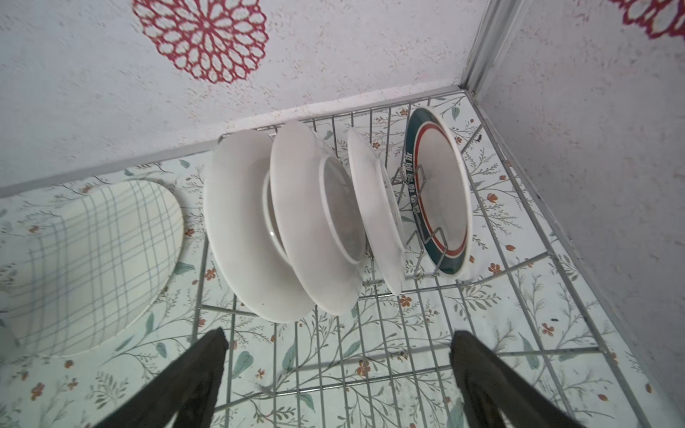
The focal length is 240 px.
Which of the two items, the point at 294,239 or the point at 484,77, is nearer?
the point at 294,239

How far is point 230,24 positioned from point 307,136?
0.253m

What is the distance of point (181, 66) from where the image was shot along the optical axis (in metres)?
0.386

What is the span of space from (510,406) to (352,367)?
0.869 ft

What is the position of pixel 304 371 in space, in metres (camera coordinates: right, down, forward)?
(-0.045, 0.191, 0.303)

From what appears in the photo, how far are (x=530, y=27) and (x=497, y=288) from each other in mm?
378

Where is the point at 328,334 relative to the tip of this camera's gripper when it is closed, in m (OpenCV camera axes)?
(-0.016, 0.103, 0.220)

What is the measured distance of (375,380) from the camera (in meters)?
0.282

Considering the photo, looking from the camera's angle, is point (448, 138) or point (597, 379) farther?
point (597, 379)

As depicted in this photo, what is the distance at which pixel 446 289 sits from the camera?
1.050ft

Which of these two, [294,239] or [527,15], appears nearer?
[294,239]

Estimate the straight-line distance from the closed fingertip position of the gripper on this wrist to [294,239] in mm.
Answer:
100

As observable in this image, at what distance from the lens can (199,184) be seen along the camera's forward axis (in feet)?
1.418

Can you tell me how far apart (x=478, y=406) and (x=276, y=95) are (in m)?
0.497

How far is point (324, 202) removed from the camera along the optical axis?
214 millimetres

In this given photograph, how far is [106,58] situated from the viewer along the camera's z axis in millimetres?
356

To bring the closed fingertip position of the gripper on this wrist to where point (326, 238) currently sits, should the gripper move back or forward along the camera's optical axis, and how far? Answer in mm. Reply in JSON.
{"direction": "forward", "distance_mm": 114}

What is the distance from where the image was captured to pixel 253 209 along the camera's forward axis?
20.9 cm

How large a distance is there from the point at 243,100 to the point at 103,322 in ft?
1.287

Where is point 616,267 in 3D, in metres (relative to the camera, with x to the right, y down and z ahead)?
(0.378, 0.074, 0.327)

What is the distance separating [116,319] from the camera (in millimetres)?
336

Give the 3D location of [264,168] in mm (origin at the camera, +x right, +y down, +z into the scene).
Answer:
(-74, -39, 237)

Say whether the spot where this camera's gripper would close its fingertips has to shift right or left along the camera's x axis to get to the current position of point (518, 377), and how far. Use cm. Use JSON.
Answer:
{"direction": "right", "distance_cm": 5.1}

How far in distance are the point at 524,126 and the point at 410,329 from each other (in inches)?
15.17

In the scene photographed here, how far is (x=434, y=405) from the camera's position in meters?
0.273

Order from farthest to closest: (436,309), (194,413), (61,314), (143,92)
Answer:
(143,92)
(61,314)
(436,309)
(194,413)

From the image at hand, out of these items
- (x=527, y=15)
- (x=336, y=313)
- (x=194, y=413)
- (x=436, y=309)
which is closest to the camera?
(x=194, y=413)
